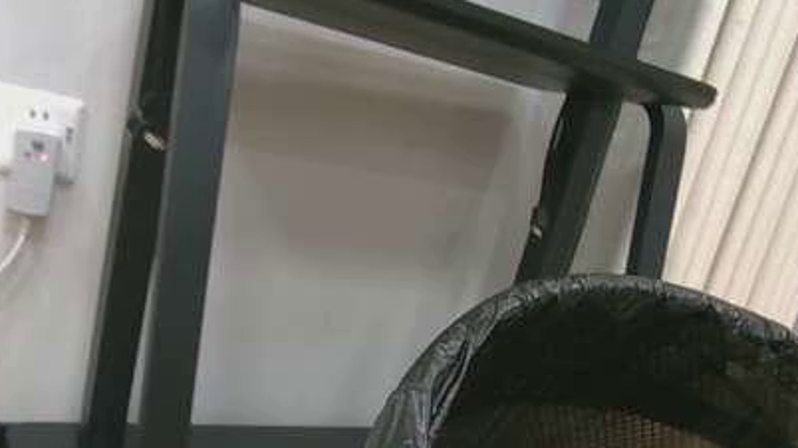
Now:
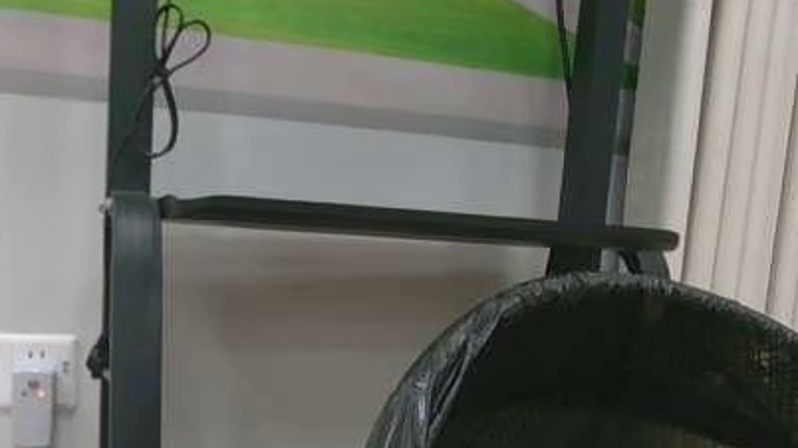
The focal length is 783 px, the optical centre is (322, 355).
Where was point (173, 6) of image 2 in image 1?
out of view
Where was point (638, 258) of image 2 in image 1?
[662, 113]
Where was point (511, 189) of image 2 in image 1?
hidden
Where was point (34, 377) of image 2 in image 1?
[39, 138]
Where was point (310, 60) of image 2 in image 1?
out of view
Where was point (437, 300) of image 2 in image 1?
[445, 130]
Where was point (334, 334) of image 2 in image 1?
[343, 147]
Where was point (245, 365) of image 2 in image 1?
[251, 165]
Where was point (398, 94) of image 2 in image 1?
out of view
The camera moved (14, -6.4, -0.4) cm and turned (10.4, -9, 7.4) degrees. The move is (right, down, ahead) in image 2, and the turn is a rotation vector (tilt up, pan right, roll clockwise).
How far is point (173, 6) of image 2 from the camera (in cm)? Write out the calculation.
Match in image 1: out of view, so can't triangulate
Depth ≈ 82.2 cm
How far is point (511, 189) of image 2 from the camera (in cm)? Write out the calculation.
Match in image 1: hidden, so can't triangulate
Depth ≈ 101.1 cm
